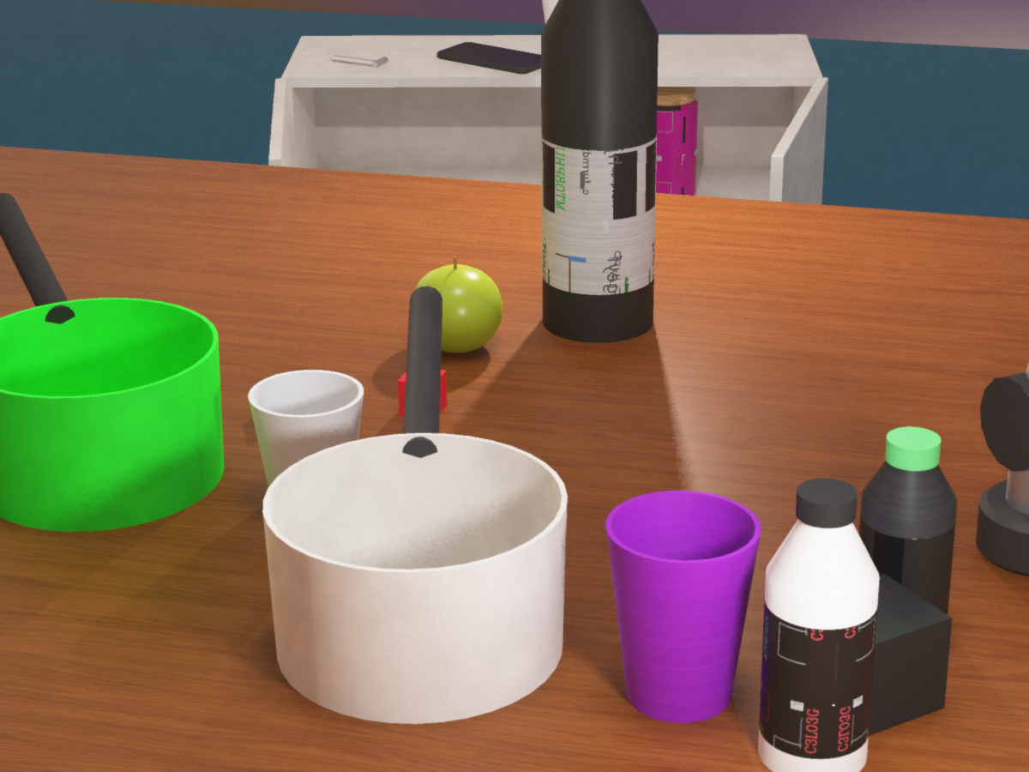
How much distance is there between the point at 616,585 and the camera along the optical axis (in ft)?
3.631

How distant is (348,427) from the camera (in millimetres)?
1320

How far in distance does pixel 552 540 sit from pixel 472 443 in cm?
12.2

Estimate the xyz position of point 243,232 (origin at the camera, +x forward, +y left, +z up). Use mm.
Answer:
(1847, 241, 136)

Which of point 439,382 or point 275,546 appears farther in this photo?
point 439,382

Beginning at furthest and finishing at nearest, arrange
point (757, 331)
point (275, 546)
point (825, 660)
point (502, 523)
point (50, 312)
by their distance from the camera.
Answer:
point (757, 331)
point (50, 312)
point (502, 523)
point (275, 546)
point (825, 660)

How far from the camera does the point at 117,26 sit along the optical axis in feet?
19.549

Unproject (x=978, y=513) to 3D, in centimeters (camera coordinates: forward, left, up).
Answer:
(128.7, -28.8, -7.9)

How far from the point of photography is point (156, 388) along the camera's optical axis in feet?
4.299

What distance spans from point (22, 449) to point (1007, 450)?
2.005 ft

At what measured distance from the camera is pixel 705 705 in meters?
1.120

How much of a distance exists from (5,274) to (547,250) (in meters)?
0.481

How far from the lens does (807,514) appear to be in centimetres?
102.6

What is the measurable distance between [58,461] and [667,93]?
152.9 cm

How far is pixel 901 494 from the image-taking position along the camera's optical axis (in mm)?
1156

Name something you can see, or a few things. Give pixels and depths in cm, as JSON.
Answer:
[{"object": "cup", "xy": [681, 599], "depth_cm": 108.1}]

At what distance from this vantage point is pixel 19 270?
4.888 feet

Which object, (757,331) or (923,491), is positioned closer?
(923,491)
